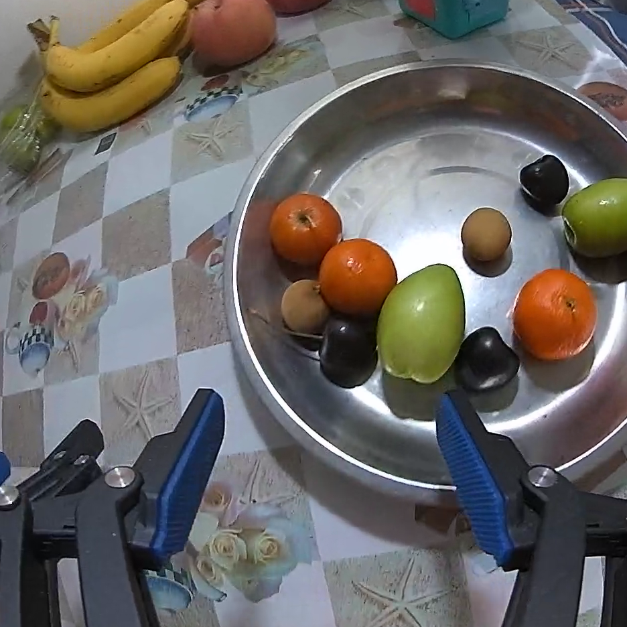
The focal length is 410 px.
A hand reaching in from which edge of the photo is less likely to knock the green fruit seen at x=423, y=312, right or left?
Left
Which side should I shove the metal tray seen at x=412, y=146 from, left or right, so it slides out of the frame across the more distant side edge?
Right
